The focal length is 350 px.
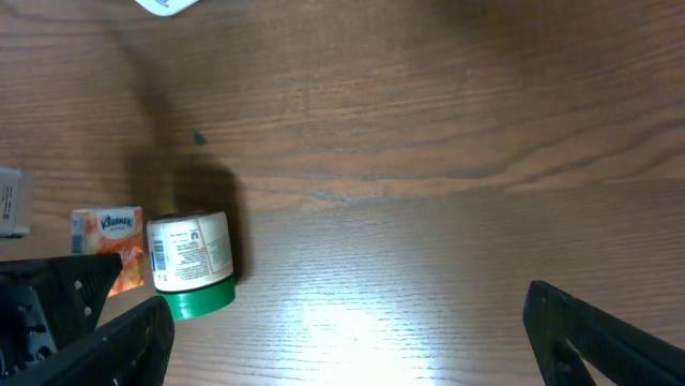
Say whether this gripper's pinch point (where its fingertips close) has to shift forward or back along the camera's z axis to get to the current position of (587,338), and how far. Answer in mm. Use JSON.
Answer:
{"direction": "back", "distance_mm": 24}

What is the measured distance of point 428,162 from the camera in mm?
307

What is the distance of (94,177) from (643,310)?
1.737 feet

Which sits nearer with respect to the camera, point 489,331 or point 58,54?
point 489,331

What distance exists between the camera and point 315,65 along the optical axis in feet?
1.046

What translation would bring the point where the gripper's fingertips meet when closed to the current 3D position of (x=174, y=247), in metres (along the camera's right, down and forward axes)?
(-0.132, 0.010, 0.183)

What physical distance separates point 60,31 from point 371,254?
39.4cm

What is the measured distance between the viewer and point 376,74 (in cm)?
31.0

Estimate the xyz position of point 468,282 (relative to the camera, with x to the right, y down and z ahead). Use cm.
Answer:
(11.5, 8.1, 30.8)

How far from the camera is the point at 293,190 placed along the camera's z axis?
0.329 metres

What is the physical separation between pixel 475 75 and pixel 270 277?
0.263 m

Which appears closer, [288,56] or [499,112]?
[499,112]

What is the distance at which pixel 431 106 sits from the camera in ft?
0.998

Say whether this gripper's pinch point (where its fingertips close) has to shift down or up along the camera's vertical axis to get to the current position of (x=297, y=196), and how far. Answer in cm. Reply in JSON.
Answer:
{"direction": "up", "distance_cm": 3.0}

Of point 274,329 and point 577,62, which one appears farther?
point 274,329

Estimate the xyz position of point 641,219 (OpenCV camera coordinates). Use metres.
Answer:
(0.249, 0.023, 0.283)

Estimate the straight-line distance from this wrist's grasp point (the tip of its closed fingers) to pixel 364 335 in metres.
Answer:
0.253

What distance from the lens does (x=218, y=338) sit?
0.351 metres

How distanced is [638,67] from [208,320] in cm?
44.6

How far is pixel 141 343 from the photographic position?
8.2 centimetres

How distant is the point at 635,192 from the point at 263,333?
353mm

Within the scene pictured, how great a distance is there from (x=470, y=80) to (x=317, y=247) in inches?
7.92

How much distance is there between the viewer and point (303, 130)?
1.063ft

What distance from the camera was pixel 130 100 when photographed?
0.351 meters

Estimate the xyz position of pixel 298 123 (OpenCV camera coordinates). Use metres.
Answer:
(-0.038, -0.063, 0.324)
